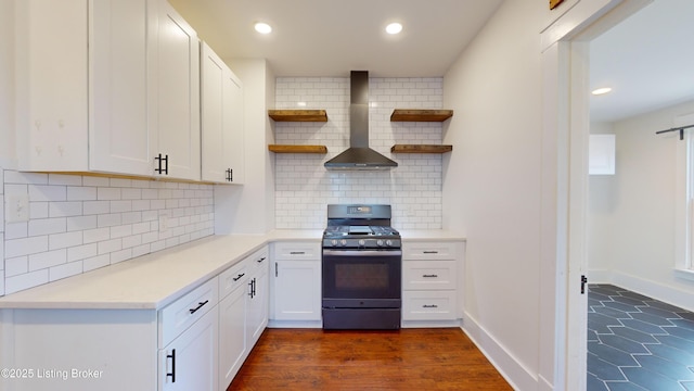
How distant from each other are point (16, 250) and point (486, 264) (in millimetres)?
2789

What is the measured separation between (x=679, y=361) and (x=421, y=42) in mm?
3343

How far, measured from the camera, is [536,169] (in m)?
1.56

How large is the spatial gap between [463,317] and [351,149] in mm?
2061

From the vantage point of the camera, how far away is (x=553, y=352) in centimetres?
142

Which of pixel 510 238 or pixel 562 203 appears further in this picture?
pixel 510 238

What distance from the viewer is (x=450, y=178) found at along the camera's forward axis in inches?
114

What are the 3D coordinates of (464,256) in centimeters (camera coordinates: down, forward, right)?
(60, 254, 116)

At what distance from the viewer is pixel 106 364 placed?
1.02m

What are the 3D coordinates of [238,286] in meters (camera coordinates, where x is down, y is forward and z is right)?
(0.63, 1.79, -0.75)

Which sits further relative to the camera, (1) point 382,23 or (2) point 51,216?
(1) point 382,23

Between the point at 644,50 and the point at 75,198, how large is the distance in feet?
13.2

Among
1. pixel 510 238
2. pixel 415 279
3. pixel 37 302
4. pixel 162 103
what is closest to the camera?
pixel 37 302

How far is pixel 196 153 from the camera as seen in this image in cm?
186

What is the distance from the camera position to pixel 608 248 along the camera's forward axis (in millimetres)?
3842

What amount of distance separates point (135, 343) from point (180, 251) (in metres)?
0.97

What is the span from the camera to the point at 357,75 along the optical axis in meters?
2.94

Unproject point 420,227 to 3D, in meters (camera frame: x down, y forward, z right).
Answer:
(0.39, 3.15, 0.89)

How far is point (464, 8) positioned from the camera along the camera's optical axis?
1.95 metres

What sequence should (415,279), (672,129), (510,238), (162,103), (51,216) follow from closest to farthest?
(51,216) < (162,103) < (510,238) < (415,279) < (672,129)

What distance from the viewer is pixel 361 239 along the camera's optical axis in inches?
97.3

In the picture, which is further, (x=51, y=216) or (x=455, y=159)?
(x=455, y=159)

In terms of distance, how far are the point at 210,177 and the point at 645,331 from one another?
4.21 meters
